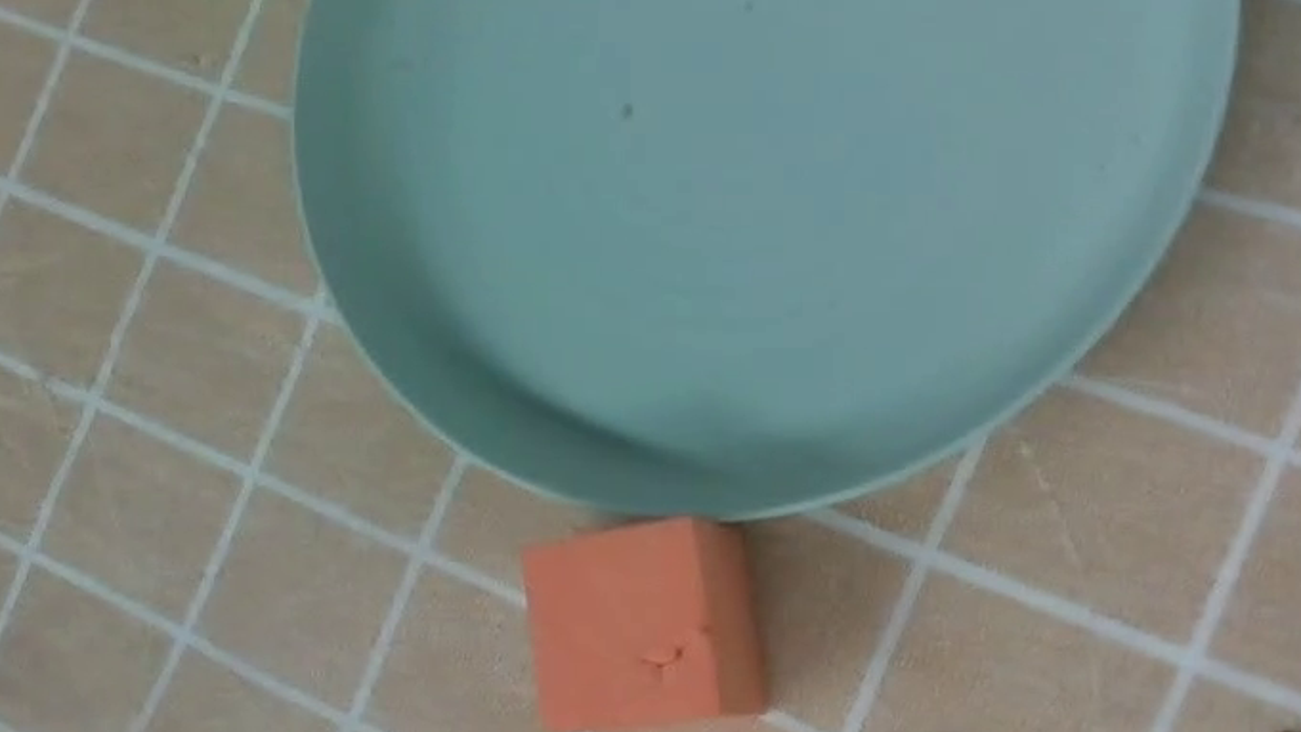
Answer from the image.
Question: In this image, is the orange-red block narrower than 0.85 inches?
Answer: No.

Question: Checking: how far is the blue plate at <772, 25> from my camera right now? Reply in plain English.
Answer: 14.0 inches from the camera.

